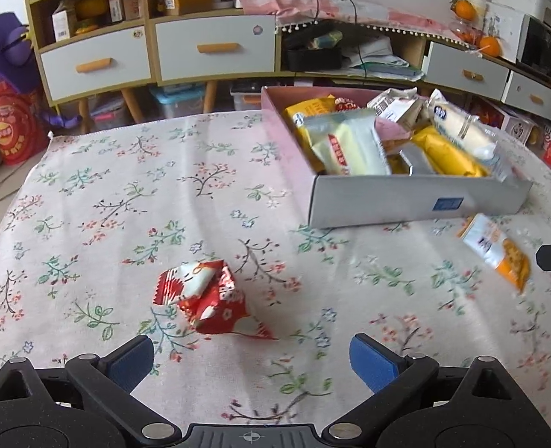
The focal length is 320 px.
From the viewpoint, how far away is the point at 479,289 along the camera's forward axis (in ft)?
0.673

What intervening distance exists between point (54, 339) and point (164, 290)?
92mm

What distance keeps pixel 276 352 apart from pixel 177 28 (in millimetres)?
978

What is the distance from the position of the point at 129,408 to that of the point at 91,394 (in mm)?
13

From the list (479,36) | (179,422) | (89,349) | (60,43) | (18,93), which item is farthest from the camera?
(479,36)

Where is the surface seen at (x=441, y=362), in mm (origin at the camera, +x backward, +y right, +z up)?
(-166, 106, -82)

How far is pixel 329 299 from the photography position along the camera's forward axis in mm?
200

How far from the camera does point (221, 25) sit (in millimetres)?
838

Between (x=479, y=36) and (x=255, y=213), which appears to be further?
(x=479, y=36)

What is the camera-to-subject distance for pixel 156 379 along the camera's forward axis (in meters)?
0.154

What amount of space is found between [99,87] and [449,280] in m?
1.090

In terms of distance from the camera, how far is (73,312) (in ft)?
0.590

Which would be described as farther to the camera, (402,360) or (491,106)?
(491,106)

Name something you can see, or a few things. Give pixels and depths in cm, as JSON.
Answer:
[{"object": "white box", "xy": [414, 201], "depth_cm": 24.0}]

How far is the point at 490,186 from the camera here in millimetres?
245

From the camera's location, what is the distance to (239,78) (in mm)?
990

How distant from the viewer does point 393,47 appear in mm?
1118

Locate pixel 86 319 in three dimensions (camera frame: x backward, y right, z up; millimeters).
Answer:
(-177, -124, -60)
